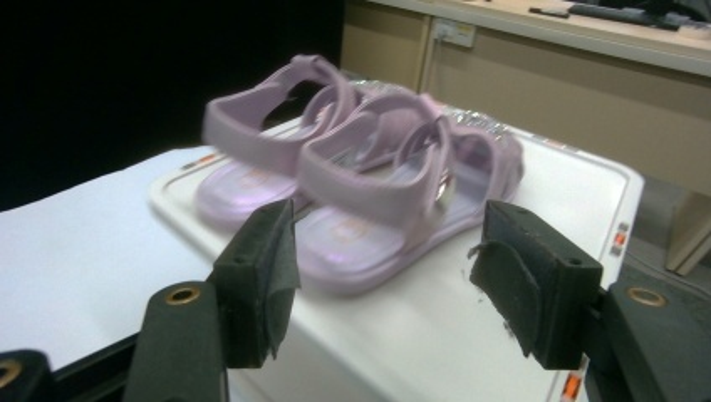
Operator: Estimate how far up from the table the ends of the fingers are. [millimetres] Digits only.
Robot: 228
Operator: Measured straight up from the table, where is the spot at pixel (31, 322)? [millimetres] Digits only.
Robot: 0
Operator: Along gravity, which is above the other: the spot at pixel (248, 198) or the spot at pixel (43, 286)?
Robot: spot at pixel (248, 198)
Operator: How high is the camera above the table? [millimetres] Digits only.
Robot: 305
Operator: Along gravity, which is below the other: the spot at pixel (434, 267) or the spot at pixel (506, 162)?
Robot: spot at pixel (434, 267)
